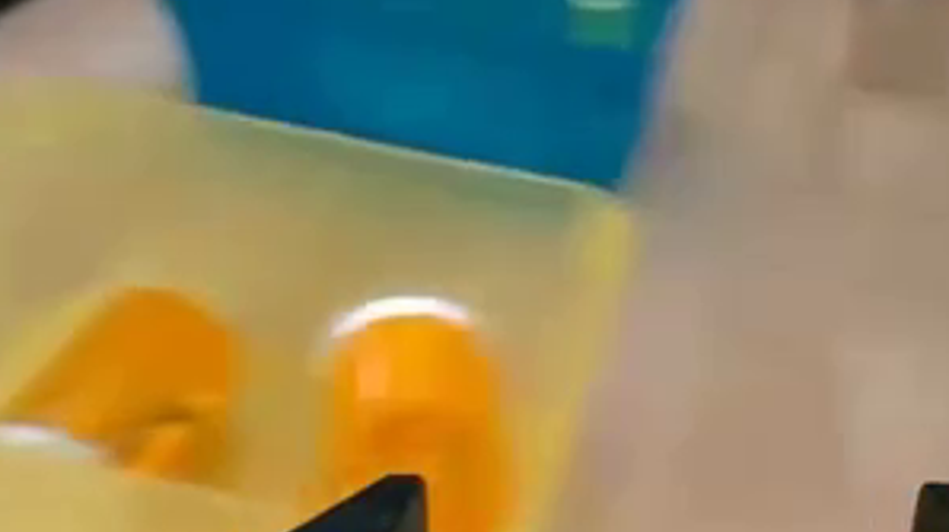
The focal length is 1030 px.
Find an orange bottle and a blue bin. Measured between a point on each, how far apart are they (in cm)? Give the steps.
Orange bottle: pixel (418, 422), depth: about 22.4 cm
Blue bin: pixel (412, 68), depth: about 36.4 cm
Gap in the image plane: about 11.8 cm
Depth gap = 36.4 - 22.4 = 14.0 cm
Total distance = sqrt(gap in the image plane^2 + depth gap^2) = sqrt(11.8^2 + 14.0^2) = 18.3 cm
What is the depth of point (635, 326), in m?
0.34
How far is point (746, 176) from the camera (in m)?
0.43
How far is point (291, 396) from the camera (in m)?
0.29
